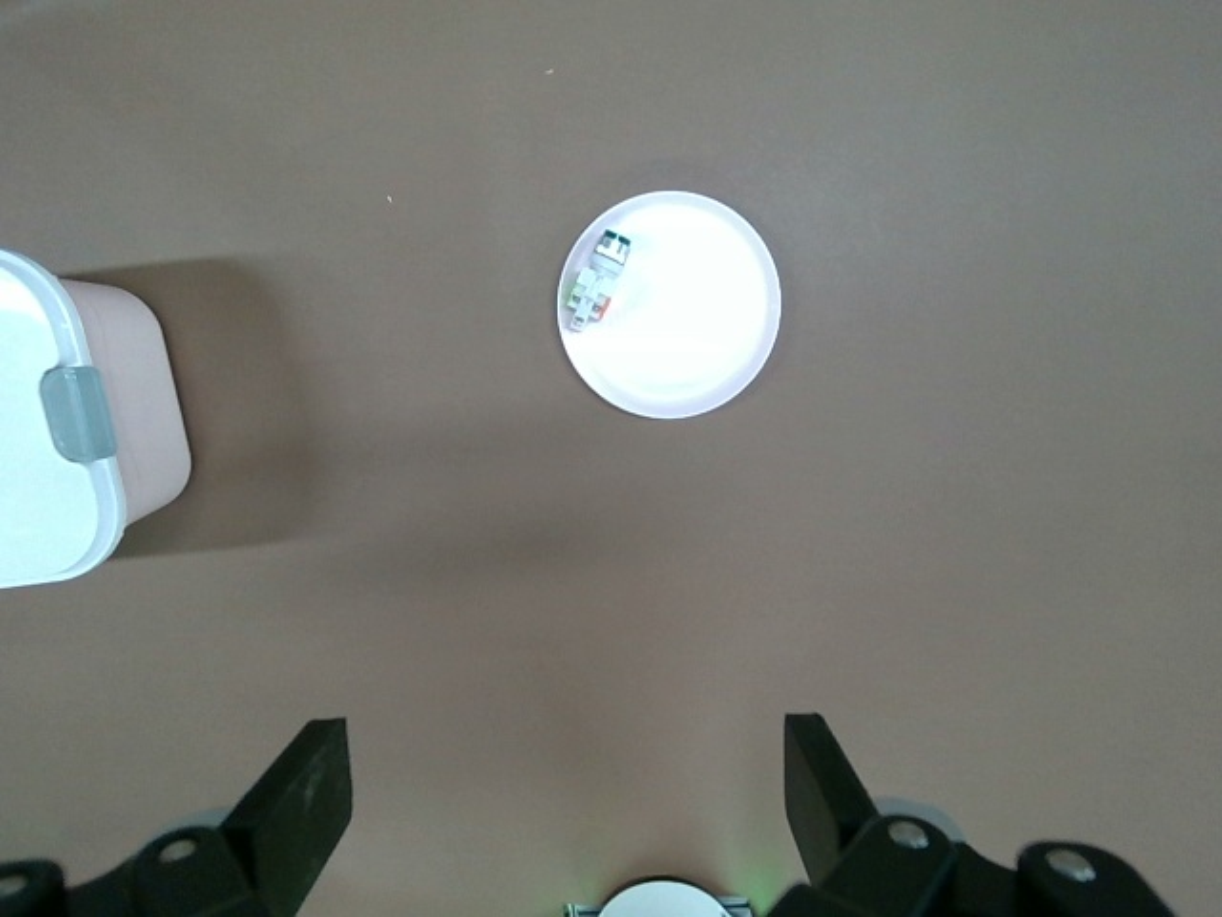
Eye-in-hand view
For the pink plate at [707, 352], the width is 18.4 centimetres.
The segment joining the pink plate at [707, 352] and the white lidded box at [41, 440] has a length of 49.8 centimetres.
